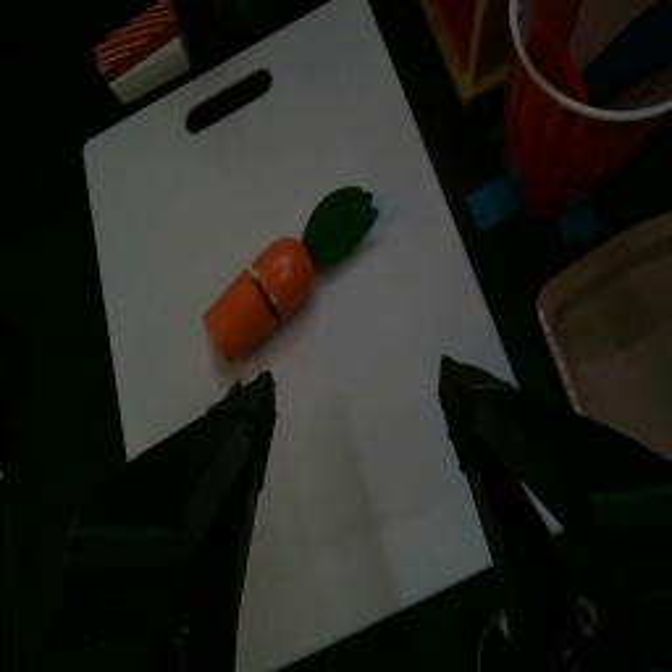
Of the carrot at (x=276, y=284) and the white cutting board at (x=187, y=237), the one with the larger depth is the white cutting board.
Of the spot at (x=552, y=389) and the spot at (x=657, y=521), the one with the larger depth is the spot at (x=552, y=389).
Of the spot at (x=66, y=644) and the spot at (x=507, y=143), the one with the larger depth is the spot at (x=507, y=143).
